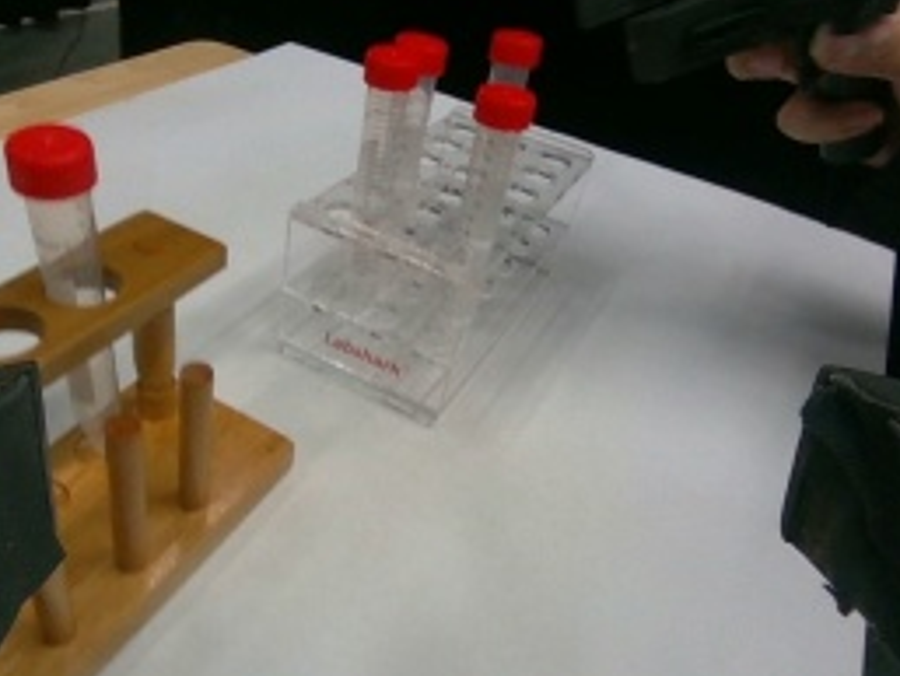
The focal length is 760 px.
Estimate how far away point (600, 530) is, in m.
0.28
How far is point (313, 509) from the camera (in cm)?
27.7
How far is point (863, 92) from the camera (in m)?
0.32
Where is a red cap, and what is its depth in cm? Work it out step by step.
Pixel: (50, 148)
Edges: (8, 161), (92, 161)
Size in the image = 92 − 8 = 84 px
Real size ≈ 1.9 cm
Depth = focal length × real size / size in the image = 760 × 1.9 / 84 = 17.2 cm
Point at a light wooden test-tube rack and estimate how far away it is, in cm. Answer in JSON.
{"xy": [113, 586], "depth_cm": 22.4}
